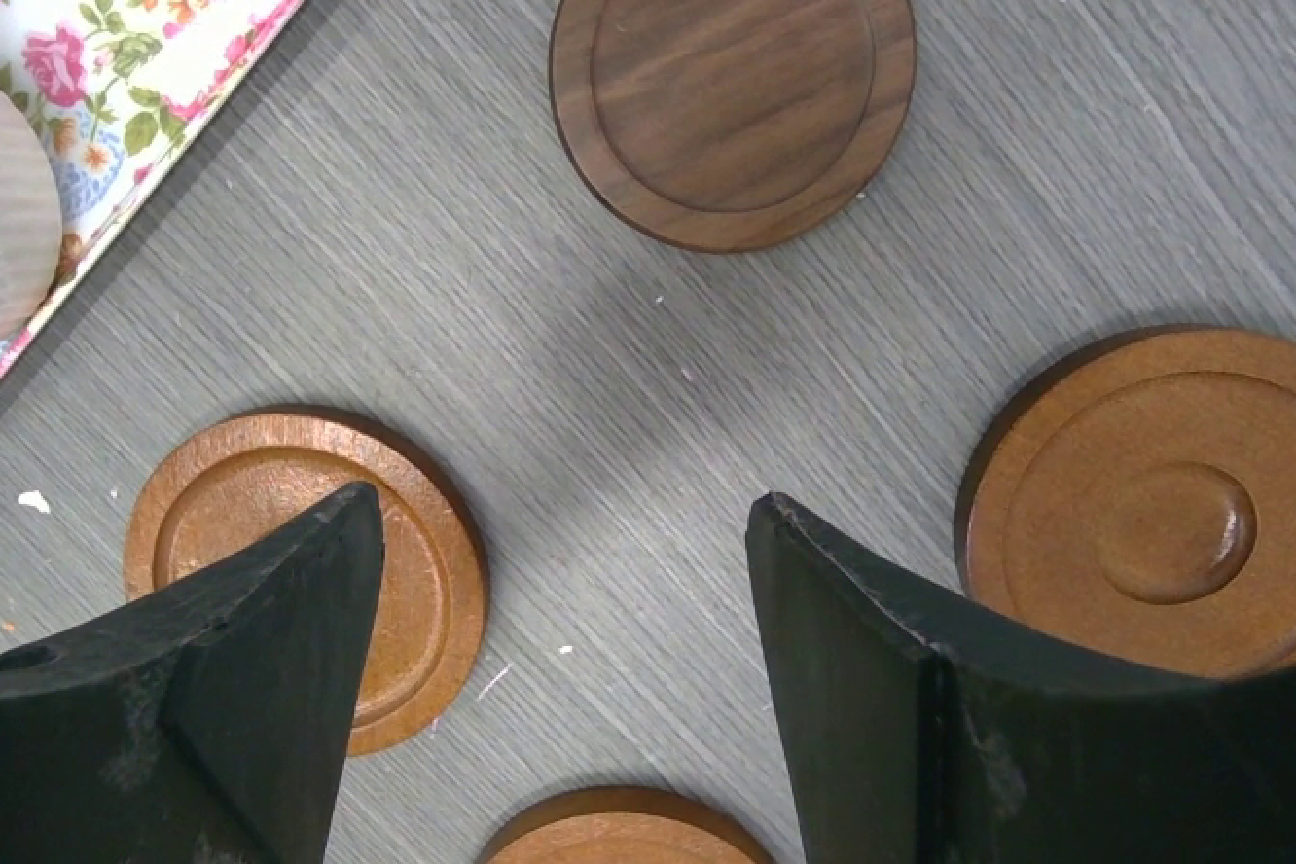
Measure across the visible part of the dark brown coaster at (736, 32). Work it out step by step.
Real size ~ 8.7 cm
Edges: (551, 91), (909, 91)
Size in pixels = 909 - 551 = 358 px
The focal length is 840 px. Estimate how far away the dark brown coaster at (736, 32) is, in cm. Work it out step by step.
Depth = focal length * real size / size in pixels = 840 * 8.7 / 358 = 20.4 cm
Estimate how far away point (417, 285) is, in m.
0.232
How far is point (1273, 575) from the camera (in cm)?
21.7
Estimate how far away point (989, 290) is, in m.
0.217
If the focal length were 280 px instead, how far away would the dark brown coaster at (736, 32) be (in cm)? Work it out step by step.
Depth = focal length * real size / size in pixels = 280 * 8.7 / 358 = 6.8 cm
